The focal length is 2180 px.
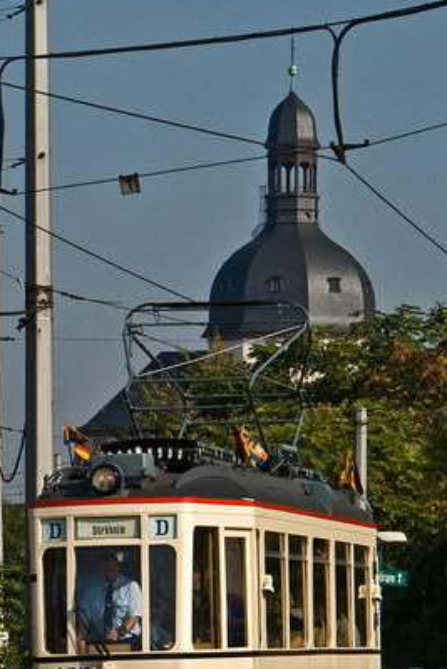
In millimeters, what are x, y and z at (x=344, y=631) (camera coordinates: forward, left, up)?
(21921, -1202, -2969)

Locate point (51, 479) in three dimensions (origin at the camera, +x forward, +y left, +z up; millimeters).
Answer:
(19298, 1525, -1282)

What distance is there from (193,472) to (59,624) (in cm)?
172

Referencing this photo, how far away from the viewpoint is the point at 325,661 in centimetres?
2104

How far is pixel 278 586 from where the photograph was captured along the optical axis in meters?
19.5

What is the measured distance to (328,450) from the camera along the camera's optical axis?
51600mm

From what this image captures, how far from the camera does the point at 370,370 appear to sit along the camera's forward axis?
74.8 metres

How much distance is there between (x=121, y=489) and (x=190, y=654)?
4.96 feet

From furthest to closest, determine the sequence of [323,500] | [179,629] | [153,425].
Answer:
[153,425] > [323,500] > [179,629]

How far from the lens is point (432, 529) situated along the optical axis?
55.3m

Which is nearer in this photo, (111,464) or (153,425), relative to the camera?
(111,464)

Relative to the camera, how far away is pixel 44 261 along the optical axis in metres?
25.3

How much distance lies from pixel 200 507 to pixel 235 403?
23.8 feet

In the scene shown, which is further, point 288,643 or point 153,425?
point 153,425

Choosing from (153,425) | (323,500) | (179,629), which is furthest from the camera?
(153,425)

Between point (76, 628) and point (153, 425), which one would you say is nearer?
point (76, 628)

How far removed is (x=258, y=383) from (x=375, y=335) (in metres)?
53.0

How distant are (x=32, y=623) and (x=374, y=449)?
125ft

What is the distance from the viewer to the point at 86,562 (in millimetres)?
18442

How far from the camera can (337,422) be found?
184ft

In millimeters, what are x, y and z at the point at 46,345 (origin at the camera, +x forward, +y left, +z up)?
(25068, 2040, -126)

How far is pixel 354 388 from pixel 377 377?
1.16 m

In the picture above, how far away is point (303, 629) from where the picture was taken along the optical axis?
20.2 m
